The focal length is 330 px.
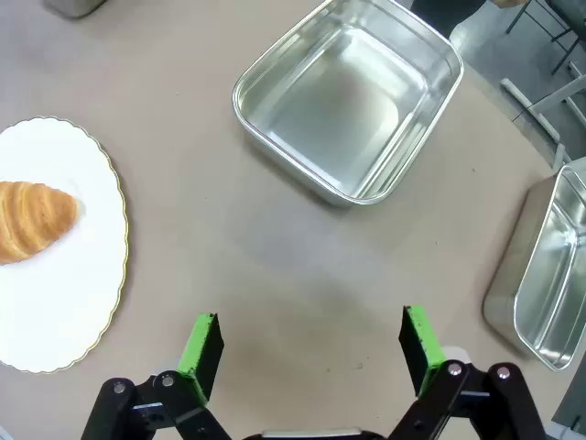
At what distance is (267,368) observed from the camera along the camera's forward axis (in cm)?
24.0

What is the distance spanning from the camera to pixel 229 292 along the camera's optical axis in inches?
9.59

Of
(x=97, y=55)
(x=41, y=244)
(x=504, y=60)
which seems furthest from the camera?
(x=504, y=60)

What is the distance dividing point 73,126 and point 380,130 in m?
0.27

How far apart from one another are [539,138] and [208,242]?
74.59 inches

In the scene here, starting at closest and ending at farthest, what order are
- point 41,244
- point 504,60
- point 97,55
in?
1. point 41,244
2. point 97,55
3. point 504,60

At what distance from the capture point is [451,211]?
0.28 m

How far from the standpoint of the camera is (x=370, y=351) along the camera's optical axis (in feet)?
0.82

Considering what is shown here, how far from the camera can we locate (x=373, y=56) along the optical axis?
0.920 ft

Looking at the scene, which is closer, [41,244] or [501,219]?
[41,244]

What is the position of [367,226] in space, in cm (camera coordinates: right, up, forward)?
(6.0, 0.0, 26.4)

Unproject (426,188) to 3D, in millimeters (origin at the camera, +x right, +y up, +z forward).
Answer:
(117, 34, 275)

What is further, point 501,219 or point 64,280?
point 501,219

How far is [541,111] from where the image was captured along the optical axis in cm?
133.9

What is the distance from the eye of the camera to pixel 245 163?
257 millimetres

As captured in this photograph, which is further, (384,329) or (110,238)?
(384,329)

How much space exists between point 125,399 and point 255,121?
22.1 cm

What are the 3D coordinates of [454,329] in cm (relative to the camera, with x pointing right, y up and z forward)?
(14.5, -9.3, 26.4)

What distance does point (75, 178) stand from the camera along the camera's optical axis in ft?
0.74

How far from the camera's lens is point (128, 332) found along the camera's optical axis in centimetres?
22.9

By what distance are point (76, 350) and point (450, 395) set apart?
0.26 metres

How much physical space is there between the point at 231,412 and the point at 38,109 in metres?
0.33

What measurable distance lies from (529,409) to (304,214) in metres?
0.21
